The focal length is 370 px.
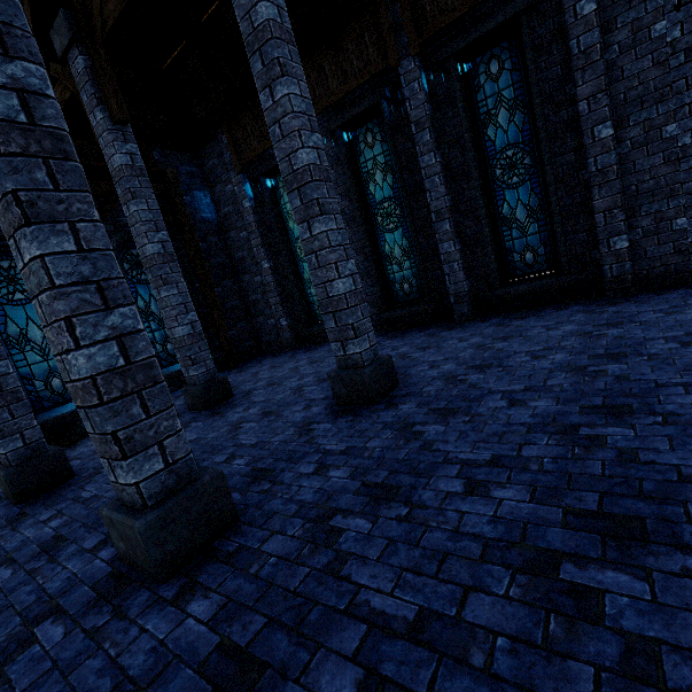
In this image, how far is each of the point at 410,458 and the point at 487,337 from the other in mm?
4160

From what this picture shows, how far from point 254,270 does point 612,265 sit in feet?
32.1

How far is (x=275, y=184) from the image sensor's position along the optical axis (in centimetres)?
1138

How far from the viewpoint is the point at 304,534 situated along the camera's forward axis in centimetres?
267

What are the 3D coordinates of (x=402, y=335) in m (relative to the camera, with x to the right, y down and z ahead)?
(1.42, -0.26, 9.35)

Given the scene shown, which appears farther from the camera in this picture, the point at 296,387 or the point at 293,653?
the point at 296,387

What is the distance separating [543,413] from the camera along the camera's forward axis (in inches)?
137

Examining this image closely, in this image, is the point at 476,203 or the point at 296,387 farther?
the point at 476,203

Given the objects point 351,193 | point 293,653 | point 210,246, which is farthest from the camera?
point 210,246

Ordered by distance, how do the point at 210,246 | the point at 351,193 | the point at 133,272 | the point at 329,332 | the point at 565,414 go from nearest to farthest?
the point at 565,414 → the point at 329,332 → the point at 351,193 → the point at 133,272 → the point at 210,246

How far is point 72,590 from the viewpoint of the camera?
2.76 m

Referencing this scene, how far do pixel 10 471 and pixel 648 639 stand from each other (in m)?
6.70

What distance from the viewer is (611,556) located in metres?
1.86

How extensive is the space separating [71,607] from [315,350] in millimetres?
8575

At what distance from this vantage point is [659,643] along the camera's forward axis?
1.44m

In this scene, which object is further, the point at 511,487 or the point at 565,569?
the point at 511,487

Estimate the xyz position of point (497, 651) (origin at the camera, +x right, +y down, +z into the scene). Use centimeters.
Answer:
(65, 131, 156)

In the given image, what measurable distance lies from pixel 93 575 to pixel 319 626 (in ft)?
7.06

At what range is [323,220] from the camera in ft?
15.3

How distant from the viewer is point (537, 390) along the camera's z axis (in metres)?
3.99

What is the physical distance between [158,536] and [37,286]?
73.9 inches

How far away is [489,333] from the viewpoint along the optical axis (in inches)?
278

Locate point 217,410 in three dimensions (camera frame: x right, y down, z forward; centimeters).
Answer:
(-250, 125, 707)
